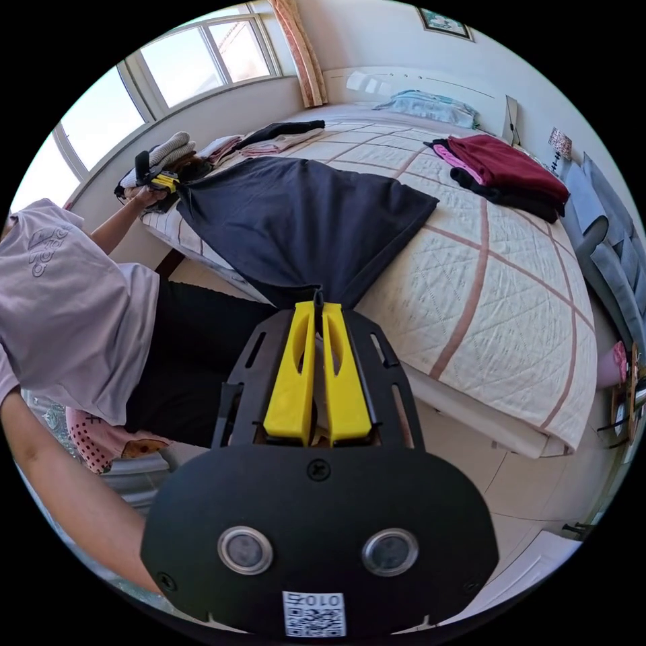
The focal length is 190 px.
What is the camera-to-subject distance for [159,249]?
117.6cm

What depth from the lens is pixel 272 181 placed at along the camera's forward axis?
0.363 m

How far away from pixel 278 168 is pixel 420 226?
1.280ft

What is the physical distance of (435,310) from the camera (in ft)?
0.650

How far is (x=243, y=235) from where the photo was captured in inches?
12.50

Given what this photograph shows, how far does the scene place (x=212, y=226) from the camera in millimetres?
369

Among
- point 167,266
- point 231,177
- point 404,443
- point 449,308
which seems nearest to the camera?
point 404,443

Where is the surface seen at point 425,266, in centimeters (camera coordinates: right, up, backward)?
(13.3, 7.9, -21.2)

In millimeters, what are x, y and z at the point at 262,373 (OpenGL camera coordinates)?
(-25, -19, -76)

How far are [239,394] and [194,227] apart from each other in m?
0.516

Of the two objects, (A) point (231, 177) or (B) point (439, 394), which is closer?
(B) point (439, 394)

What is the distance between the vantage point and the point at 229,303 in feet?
1.256

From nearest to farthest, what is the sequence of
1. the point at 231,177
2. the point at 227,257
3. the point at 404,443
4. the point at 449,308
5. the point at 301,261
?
the point at 404,443 → the point at 449,308 → the point at 301,261 → the point at 227,257 → the point at 231,177

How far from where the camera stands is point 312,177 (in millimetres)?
324

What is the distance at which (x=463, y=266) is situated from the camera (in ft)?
0.646

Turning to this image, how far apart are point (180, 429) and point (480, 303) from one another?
20.99 inches

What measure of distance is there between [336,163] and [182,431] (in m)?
0.726

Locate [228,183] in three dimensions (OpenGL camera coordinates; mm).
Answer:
(-271, 422, -413)

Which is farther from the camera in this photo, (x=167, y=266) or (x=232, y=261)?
(x=167, y=266)

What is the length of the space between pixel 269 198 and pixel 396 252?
291mm

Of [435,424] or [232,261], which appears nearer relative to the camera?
[232,261]

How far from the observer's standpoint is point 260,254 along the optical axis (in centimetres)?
28.6

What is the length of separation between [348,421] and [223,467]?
1.73 inches
